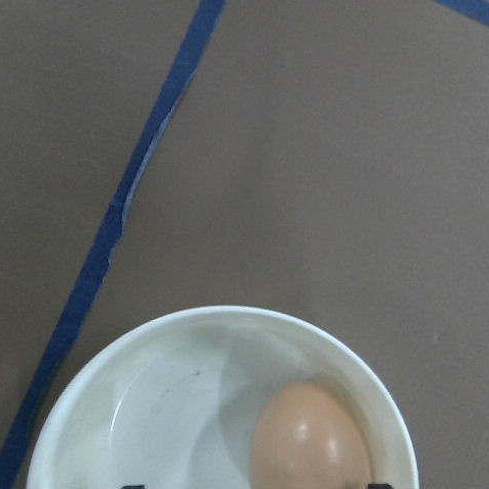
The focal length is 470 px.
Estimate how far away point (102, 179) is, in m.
0.194
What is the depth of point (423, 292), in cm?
20.1
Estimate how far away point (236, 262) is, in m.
0.197
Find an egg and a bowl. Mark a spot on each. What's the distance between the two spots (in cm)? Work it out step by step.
Egg: pixel (322, 460), depth: about 17.4 cm
Bowl: pixel (159, 413), depth: about 19.0 cm
Offset in the image plane: about 6.3 cm
Depth offset = 19.0 - 17.4 = 1.6 cm
Distance = sqrt(offset in the image plane^2 + depth offset^2) = sqrt(6.3^2 + 1.6^2) = 6.5 cm
